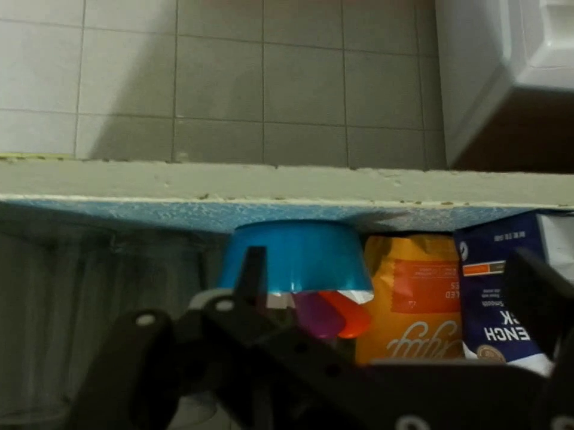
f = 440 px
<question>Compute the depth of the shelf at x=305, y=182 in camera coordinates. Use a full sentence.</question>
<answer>The camera is separated from the shelf at x=305, y=182 by 24.6 centimeters.</answer>
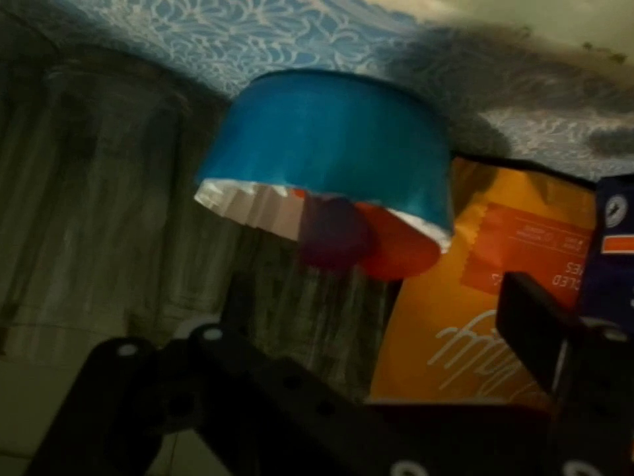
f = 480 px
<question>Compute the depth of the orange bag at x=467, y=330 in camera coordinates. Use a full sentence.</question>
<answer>The camera is separated from the orange bag at x=467, y=330 by 25.6 centimeters.</answer>
